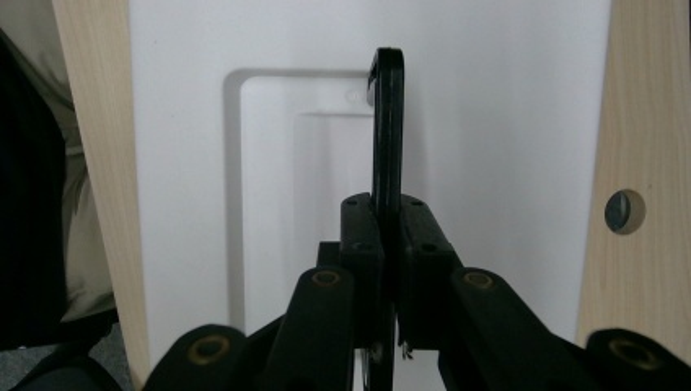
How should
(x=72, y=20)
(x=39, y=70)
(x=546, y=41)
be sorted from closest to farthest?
1. (x=546, y=41)
2. (x=72, y=20)
3. (x=39, y=70)

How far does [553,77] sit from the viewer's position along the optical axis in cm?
14.6

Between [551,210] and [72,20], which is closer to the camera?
[551,210]

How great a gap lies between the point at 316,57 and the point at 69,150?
1.233 feet

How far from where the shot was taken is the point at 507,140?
0.15 m

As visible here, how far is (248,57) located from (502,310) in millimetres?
129

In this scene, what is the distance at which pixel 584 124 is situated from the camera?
5.95 inches

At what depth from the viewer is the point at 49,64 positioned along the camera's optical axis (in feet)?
1.20

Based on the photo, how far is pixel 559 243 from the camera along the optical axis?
0.531 ft

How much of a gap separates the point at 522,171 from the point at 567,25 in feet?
0.20

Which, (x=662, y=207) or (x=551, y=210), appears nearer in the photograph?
(x=551, y=210)

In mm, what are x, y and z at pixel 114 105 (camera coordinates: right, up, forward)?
(-198, 78, 303)

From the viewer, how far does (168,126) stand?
0.492 feet

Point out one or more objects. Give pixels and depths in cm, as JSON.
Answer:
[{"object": "white lid", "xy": [504, 121], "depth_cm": 15.1}]

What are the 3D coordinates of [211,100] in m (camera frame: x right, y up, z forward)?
(-0.056, 0.040, 0.148)

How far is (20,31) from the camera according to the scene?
1.146 ft

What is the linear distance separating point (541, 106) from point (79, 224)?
1.439ft

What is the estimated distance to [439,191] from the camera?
15.7 cm
